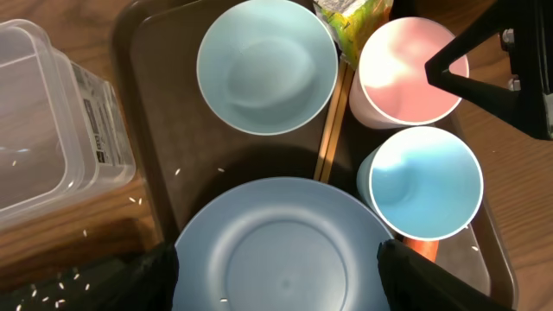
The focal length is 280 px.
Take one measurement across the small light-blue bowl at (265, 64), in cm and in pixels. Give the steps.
Physical size ≈ 11.8 cm
Edges: (196, 67), (337, 67)
Size in pixels = 337 - 196 = 141 px
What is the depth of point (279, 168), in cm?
27.6
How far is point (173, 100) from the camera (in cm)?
28.7
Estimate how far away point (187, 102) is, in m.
0.286
